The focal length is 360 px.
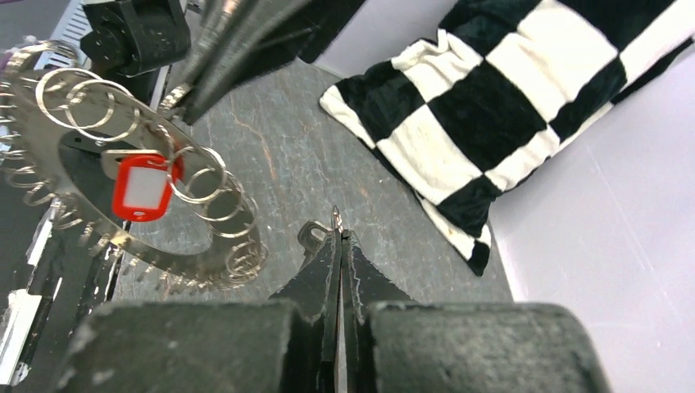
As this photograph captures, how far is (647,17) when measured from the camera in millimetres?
532

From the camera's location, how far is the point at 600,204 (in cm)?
66.7

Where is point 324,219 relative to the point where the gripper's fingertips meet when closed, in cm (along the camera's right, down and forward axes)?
(-3.0, 1.6, 39.2)

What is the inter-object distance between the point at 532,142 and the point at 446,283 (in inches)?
11.32

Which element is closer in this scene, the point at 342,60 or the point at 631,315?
the point at 631,315

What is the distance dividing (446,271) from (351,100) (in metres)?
0.369

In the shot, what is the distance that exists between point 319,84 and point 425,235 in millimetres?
354

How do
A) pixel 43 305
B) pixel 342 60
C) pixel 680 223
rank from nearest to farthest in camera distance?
pixel 43 305
pixel 680 223
pixel 342 60

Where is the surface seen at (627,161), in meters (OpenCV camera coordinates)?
(0.520, -0.067, 0.648)

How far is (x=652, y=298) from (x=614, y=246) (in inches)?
3.84

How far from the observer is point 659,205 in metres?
0.594

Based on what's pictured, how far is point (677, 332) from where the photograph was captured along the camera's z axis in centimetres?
54.2

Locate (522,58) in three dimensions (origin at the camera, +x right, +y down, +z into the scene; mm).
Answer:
(282, -222, 561)

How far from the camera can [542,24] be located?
547 mm

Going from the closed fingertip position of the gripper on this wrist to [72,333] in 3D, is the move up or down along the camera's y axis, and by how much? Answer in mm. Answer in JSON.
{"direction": "down", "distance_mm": 105}

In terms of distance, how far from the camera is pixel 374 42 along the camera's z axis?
2.495 ft

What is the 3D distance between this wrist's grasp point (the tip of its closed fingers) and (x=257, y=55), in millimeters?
92

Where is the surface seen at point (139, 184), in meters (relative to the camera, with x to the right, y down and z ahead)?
(-0.087, -0.006, 0.148)

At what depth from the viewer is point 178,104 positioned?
13.3 cm

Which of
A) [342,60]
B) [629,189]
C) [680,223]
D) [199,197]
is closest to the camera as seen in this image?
[199,197]

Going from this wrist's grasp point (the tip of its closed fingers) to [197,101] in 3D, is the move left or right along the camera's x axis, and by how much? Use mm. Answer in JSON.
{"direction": "left", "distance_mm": 54}

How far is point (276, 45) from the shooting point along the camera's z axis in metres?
0.171

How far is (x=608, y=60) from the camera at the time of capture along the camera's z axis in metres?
0.560

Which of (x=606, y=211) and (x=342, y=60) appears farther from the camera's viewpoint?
(x=342, y=60)

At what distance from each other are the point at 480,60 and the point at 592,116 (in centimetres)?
29.3

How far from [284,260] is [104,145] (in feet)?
1.124

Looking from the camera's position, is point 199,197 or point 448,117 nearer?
point 199,197
